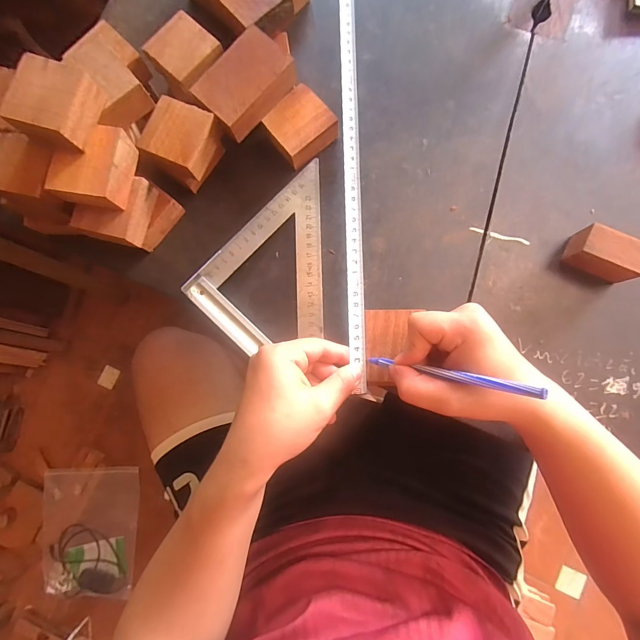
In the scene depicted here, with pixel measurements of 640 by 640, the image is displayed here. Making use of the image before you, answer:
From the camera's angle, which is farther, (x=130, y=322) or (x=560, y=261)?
(x=130, y=322)

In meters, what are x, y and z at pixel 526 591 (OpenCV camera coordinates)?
(0.594, 0.781, 1.022)

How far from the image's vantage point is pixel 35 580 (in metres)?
1.214

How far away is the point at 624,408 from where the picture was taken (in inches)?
12.78

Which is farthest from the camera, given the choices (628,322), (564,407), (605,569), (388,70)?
(388,70)

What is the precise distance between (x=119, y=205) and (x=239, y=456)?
0.237m

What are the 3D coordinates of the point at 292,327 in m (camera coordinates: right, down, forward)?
(-0.027, 0.007, 0.350)

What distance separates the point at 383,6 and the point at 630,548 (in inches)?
21.80

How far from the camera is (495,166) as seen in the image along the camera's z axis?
35.9 cm

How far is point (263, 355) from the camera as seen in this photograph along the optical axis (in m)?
0.276

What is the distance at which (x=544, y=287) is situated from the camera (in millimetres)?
342

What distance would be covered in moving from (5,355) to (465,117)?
1.450 metres

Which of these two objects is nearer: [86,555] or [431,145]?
[431,145]

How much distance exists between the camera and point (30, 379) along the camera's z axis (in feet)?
4.096

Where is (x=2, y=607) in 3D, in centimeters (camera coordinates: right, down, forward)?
(-103.4, 93.8, 115.6)

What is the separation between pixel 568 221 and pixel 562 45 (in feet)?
0.625

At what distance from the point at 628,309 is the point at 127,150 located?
48.0 cm

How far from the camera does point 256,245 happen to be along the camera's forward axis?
1.177 ft

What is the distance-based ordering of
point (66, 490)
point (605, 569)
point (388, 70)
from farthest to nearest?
point (66, 490)
point (388, 70)
point (605, 569)

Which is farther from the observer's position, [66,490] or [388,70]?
[66,490]

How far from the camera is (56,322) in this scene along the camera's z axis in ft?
4.003

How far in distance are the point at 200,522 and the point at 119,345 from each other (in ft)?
3.771

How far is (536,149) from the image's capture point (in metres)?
0.358
